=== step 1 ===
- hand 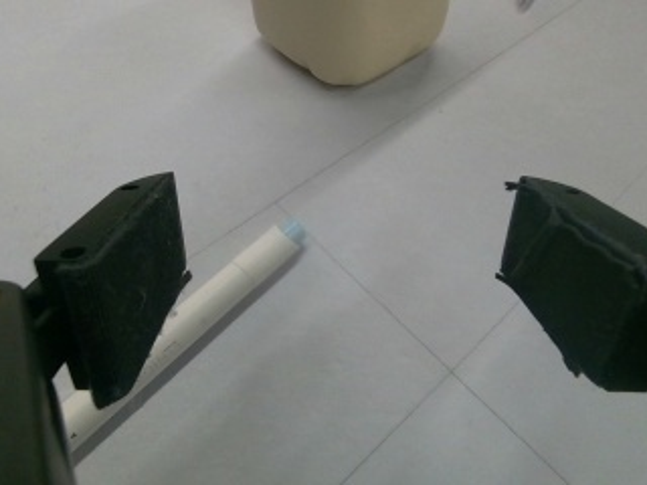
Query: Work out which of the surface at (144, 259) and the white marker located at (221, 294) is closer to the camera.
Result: The surface at (144, 259) is closer to the camera.
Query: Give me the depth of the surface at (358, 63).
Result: Maybe 20.0 cm.
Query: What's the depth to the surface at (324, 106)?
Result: 21.1 cm from the camera.
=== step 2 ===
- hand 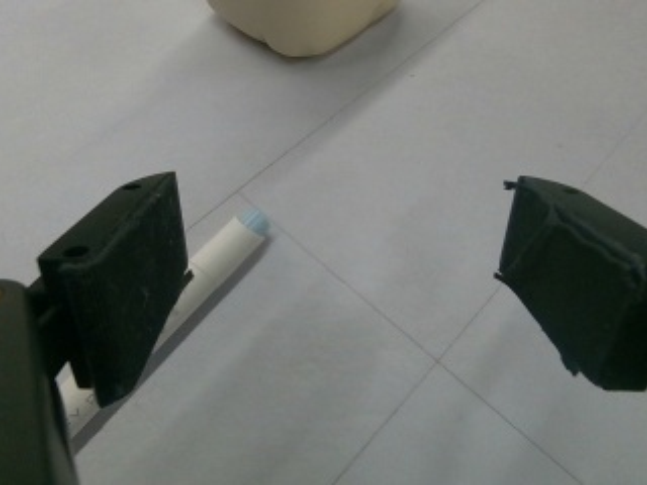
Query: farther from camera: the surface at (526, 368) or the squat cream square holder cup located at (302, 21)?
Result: My answer is the squat cream square holder cup located at (302, 21).
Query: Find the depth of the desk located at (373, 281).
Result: The desk located at (373, 281) sits about 14.2 cm away.
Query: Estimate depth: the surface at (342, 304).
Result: About 13.9 cm from the camera.
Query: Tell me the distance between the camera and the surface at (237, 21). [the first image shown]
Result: About 25.1 cm.
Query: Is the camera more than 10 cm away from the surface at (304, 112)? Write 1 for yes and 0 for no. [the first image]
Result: 1
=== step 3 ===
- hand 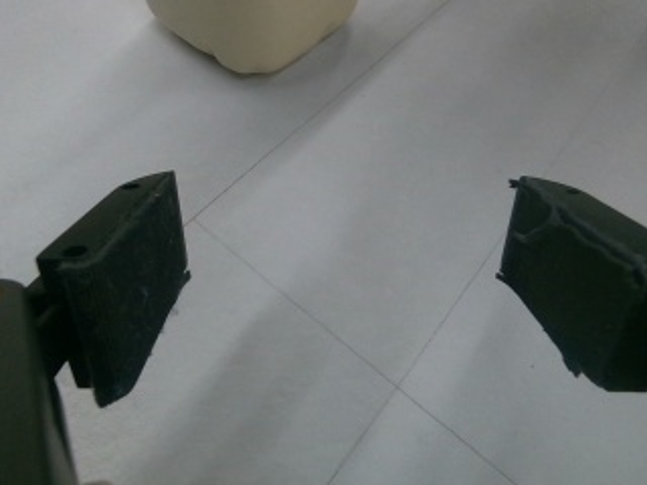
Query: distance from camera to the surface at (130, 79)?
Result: Roughly 19.0 cm.
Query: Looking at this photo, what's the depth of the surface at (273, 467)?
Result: Looks like 12.3 cm.
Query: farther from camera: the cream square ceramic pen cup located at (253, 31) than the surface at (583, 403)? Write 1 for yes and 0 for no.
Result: 1
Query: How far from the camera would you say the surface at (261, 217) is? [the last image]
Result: Its depth is about 16.2 cm.
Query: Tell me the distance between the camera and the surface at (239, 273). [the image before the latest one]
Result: Roughly 14.6 cm.
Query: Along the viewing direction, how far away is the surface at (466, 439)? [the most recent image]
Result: The surface at (466, 439) sits about 13.2 cm away.
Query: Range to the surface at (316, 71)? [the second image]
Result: The depth is 19.6 cm.
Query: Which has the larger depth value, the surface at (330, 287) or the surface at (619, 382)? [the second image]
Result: I'd go with the surface at (330, 287).
